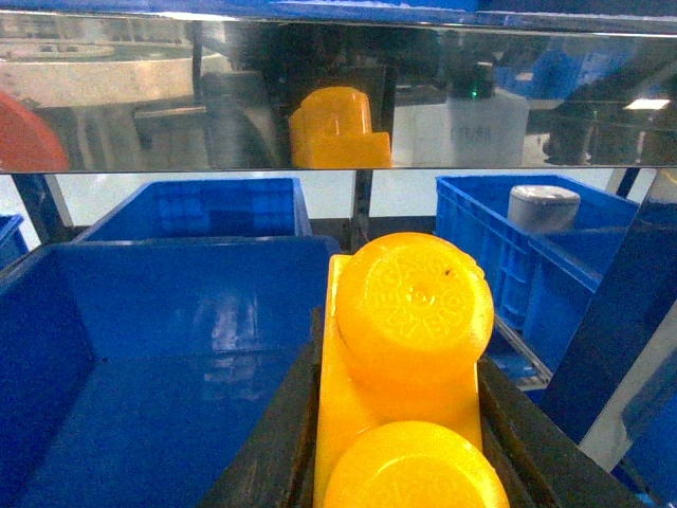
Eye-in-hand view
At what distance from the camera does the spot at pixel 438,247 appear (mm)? 76
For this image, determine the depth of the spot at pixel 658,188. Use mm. 183
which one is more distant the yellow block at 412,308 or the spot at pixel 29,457 spot at pixel 29,457
